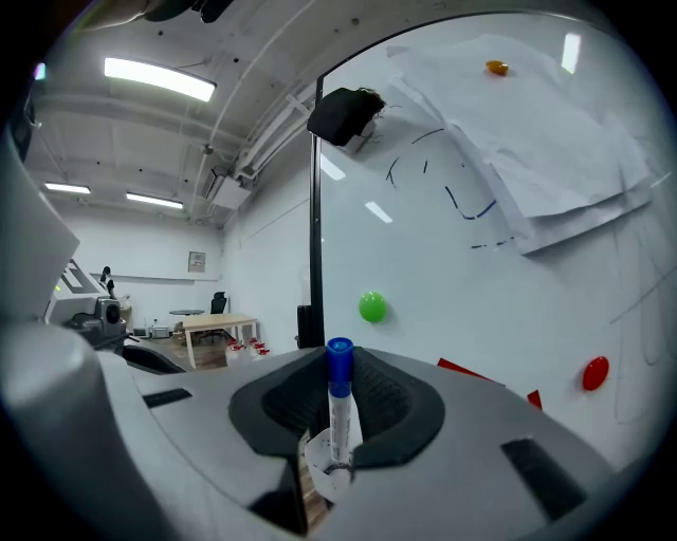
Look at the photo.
Prompt: Let me know the depth of the marker at pixel (340, 413). Give it in centimeters. Just the number.
Response: 10.3

Prompt: am i right that the green magnet at pixel (373, 308) is further from camera than the point at (231, 209)
Return a boolean.
Response: false

Prompt: How far back from the lens is the point at (451, 176) in centimeters? Just the number.
Response: 11.5

